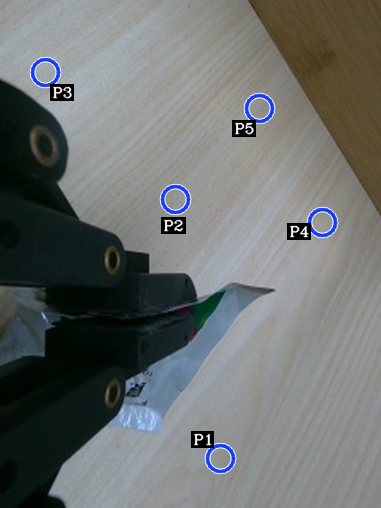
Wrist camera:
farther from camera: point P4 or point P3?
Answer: Point P4
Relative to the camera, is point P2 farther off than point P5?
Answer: No
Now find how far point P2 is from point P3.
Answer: 6.5 centimetres
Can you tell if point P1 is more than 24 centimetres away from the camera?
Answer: No
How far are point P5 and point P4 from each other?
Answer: 7.0 centimetres
